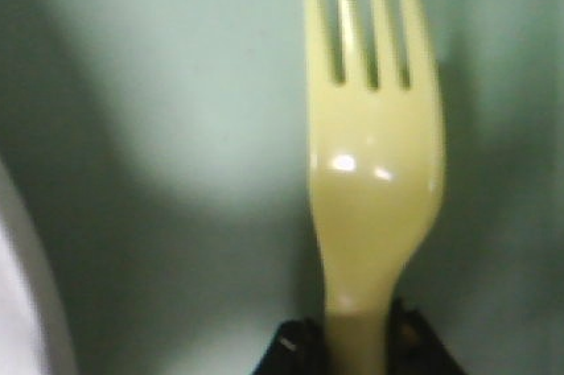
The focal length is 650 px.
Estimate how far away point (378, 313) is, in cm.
10.8
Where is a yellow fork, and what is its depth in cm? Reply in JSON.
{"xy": [377, 157], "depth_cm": 10.9}
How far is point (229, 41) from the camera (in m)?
0.12
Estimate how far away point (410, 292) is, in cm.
12.7
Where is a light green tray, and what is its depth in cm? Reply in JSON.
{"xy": [115, 29], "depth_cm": 12.1}
